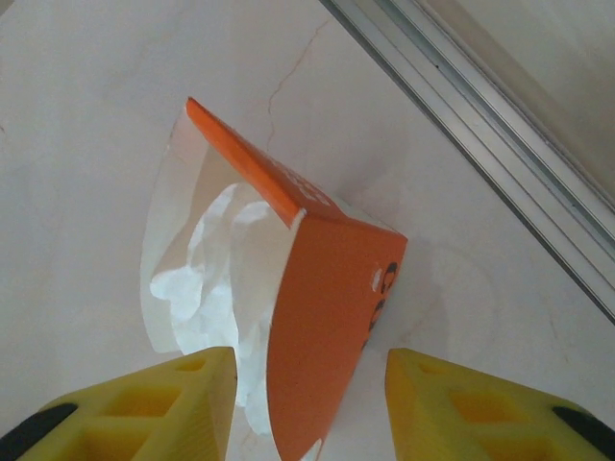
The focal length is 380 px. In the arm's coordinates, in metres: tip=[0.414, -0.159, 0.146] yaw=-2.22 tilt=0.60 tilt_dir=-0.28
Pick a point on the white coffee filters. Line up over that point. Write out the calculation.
White coffee filters: at (208, 264)
Going straight down, the gripper lands at: (352, 319)
Gap right in the picture ≈ -0.034 m
Gap up in the picture ≈ 0.025 m
Picture right, in the arm's axes = (cos(yaw), sin(yaw)) = (cos(-2.22), sin(-2.22)) = (-0.605, -0.797)
Picture up, in the arm's axes = (-sin(yaw), cos(yaw)) = (0.797, -0.605)
Move = gap right * picture right + gap up * picture up = -0.034 * (-0.605, -0.797) + 0.025 * (0.797, -0.605) = (0.040, 0.012) m
Target = tip + move = (0.414, -0.159) + (0.040, 0.012) = (0.454, -0.147) m
Distance to move = sqrt(0.040^2 + 0.012^2) = 0.042 m
Lined up before the move (within 0.02 m)? 0.042 >= 0.02, so no
